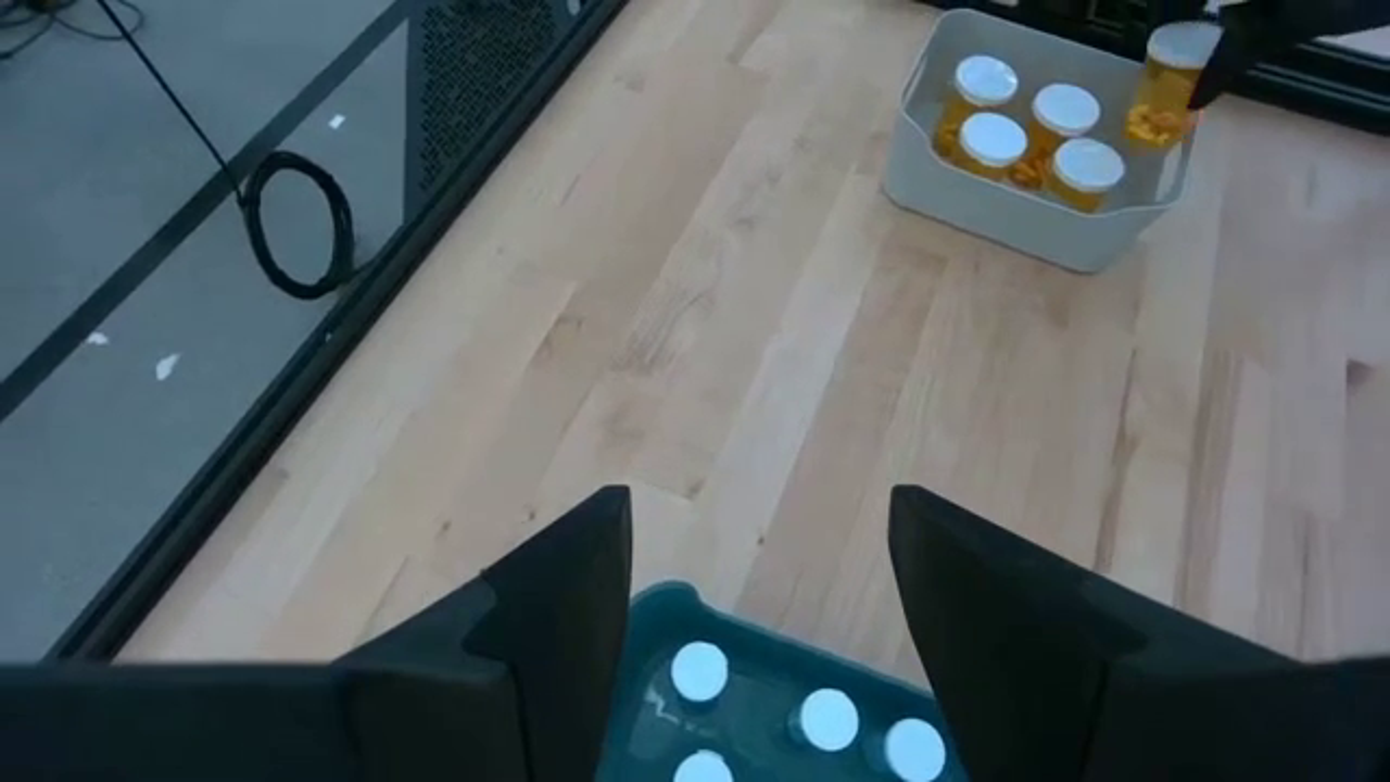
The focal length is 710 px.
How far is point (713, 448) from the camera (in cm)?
44.6
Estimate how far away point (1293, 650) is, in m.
0.400
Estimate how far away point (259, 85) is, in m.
1.756
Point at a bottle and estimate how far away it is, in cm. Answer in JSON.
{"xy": [1065, 120], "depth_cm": 49.1}
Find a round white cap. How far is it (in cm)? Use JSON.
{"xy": [987, 79], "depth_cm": 50.7}
